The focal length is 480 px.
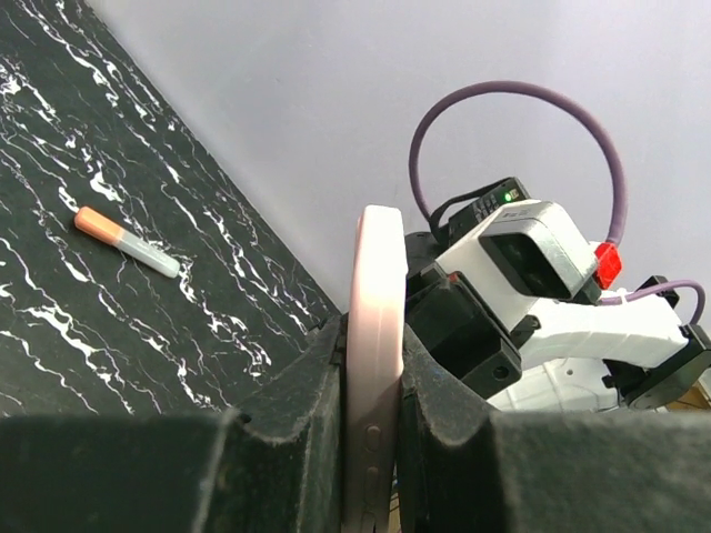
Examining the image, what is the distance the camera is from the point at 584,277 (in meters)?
0.213

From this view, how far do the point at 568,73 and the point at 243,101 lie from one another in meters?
0.487

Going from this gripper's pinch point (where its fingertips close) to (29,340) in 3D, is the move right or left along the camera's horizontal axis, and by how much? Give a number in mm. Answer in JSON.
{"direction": "left", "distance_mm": 273}

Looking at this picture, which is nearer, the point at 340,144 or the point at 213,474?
the point at 213,474

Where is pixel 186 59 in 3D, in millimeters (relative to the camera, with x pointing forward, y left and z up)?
(775, 268, 329)

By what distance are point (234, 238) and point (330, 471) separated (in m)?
0.651

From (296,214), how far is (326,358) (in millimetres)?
734

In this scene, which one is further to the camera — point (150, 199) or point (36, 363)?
point (150, 199)

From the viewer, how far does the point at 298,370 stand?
9.9 cm

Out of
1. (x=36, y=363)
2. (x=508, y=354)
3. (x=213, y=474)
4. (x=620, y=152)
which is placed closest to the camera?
(x=213, y=474)

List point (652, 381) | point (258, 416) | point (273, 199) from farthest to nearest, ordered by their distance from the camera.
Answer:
point (273, 199) > point (652, 381) > point (258, 416)

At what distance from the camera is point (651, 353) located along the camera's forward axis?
43.7cm

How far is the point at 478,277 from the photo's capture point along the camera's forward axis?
248mm

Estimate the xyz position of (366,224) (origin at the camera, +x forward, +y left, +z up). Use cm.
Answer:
(12.2, -0.3, 1.1)

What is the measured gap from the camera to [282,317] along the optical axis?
69.0 centimetres

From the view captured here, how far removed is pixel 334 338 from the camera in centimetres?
12.0

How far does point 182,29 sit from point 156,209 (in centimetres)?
33.6

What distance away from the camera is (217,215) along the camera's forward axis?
27.55 inches

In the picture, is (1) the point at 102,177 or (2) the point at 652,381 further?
(1) the point at 102,177

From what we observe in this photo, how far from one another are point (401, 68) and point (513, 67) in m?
0.159

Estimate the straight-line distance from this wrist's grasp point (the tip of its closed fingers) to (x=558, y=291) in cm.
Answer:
11.5

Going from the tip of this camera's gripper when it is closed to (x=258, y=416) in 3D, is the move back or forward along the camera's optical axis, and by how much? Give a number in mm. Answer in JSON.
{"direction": "back", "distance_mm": 76}

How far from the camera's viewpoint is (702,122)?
2.028 ft

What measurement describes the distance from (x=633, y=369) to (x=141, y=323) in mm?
505

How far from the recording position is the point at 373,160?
2.503 ft

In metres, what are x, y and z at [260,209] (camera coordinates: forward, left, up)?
(0.804, 0.156, 0.094)

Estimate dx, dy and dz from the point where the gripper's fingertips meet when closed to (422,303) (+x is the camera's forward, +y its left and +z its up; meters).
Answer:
(0.083, -0.028, 0.001)
